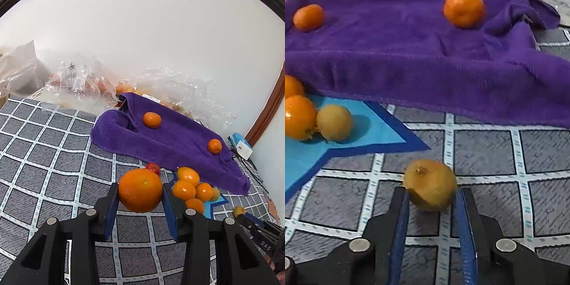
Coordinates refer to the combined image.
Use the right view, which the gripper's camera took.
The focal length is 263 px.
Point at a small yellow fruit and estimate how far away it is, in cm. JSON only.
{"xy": [430, 185], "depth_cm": 11.8}
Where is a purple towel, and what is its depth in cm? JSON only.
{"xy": [412, 60], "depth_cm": 16.5}
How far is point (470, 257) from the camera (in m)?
0.077
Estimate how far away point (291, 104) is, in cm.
16.1
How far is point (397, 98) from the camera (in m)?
0.185
